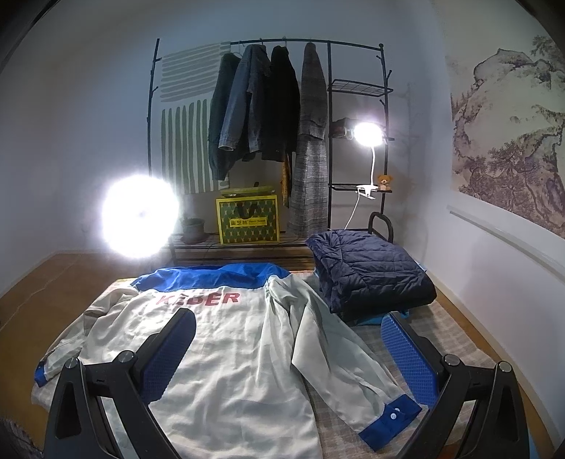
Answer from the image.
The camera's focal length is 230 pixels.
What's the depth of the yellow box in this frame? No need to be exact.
The camera is 1253 mm from the yellow box.
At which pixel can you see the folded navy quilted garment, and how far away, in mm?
x=369, y=276, 528 mm
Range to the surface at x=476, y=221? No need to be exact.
Maybe 766 mm.
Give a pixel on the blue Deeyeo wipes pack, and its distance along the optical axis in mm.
I'd need a view that shows the blue Deeyeo wipes pack, and this one doesn't.
